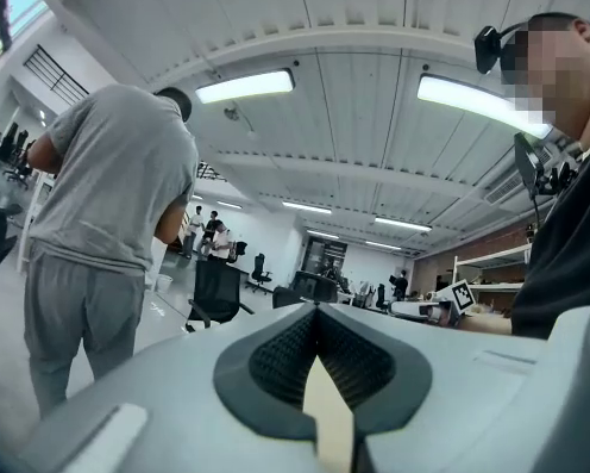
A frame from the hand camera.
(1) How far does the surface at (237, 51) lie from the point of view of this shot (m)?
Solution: about 1.075 metres
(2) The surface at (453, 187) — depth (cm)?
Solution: about 201.3 centimetres
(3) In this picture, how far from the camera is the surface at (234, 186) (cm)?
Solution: about 437.6 centimetres
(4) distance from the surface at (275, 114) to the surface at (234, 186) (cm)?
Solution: about 267.7 centimetres
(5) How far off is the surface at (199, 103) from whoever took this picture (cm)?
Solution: about 209.6 centimetres
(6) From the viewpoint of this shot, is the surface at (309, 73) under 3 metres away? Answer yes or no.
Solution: yes
